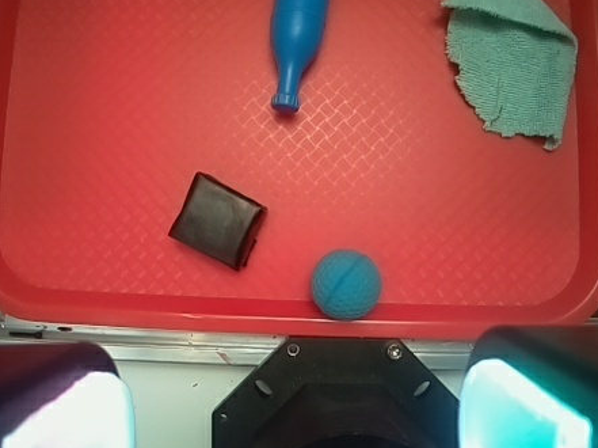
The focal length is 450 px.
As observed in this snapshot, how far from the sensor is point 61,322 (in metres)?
0.270

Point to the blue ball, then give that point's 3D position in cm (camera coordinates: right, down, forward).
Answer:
(346, 285), at (2.7, 3.5, 25.7)

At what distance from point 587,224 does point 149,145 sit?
286 millimetres

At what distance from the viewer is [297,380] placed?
266 mm

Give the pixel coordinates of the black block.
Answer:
(217, 220)

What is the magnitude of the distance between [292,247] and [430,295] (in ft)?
0.304

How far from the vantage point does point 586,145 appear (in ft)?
0.942

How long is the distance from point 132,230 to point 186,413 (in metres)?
0.120

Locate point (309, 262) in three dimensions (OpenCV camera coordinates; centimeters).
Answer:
(0.7, 2.4, 28.3)

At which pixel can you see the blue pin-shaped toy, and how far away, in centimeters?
[303,16], 26.4 centimeters

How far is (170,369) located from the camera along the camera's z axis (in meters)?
0.279

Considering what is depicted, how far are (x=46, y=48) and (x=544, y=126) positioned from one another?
0.332 metres

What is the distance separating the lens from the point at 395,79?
0.290 metres

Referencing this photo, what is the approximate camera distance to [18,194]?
27.7 cm

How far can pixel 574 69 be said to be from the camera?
11.28 inches

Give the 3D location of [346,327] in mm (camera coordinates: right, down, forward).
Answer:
(28, 62, 269)

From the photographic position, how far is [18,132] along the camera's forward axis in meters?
0.278
